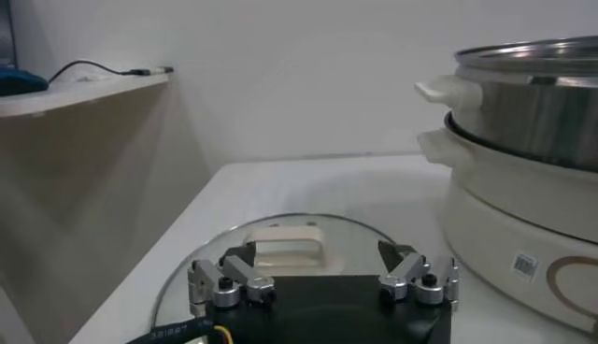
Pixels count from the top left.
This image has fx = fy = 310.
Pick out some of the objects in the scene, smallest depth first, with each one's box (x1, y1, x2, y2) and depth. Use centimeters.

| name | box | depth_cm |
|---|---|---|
| stainless steel steamer pot | [416, 36, 598, 172] | 22.1 |
| white electric cooker | [415, 36, 598, 339] | 24.1 |
| glass pot lid | [151, 214, 393, 325] | 33.8 |
| glass pot lid | [455, 36, 598, 77] | 38.4 |
| white wall shelf | [0, 75, 168, 118] | 41.9 |

